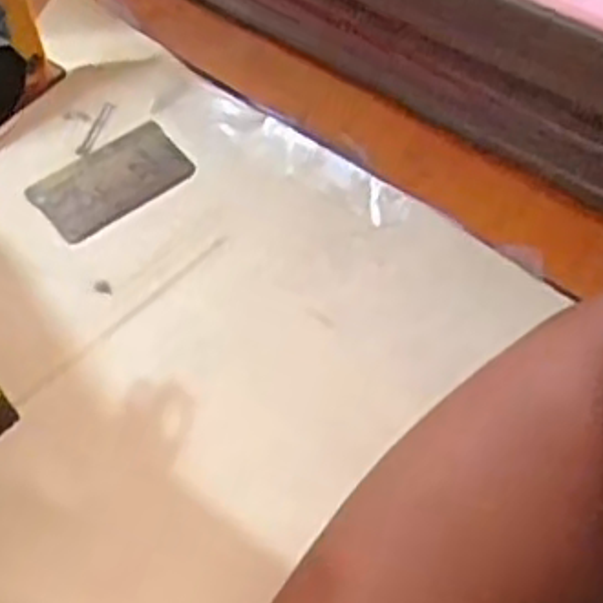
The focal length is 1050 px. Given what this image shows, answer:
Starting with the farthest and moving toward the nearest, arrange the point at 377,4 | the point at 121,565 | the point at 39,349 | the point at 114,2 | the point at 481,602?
1. the point at 114,2
2. the point at 377,4
3. the point at 39,349
4. the point at 121,565
5. the point at 481,602

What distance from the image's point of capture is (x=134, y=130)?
1.884ft

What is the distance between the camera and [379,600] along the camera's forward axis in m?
0.360

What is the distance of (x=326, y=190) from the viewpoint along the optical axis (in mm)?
536

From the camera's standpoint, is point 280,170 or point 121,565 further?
point 280,170

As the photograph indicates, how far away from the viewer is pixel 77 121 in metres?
0.572

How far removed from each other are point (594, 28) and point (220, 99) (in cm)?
21.0

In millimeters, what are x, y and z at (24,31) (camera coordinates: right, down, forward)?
(-88, -86, 334)

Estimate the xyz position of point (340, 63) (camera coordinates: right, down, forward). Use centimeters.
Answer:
(2.2, -13.3, 58.1)

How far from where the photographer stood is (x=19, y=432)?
0.464 metres

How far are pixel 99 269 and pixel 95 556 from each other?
15.2 centimetres

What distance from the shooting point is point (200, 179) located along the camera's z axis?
1.811ft

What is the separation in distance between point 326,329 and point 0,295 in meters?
0.157

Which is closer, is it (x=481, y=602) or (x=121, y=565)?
(x=481, y=602)

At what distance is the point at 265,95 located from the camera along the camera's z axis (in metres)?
0.627

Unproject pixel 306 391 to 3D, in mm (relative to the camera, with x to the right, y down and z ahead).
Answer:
(2, 41, 478)

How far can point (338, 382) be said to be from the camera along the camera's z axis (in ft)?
1.571

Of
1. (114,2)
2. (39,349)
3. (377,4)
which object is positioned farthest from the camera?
(114,2)

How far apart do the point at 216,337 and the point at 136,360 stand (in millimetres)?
39

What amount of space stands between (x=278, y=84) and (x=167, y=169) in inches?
4.04

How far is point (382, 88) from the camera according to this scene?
564 mm

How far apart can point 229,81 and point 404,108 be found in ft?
0.432

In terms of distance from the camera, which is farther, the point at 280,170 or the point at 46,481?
the point at 280,170
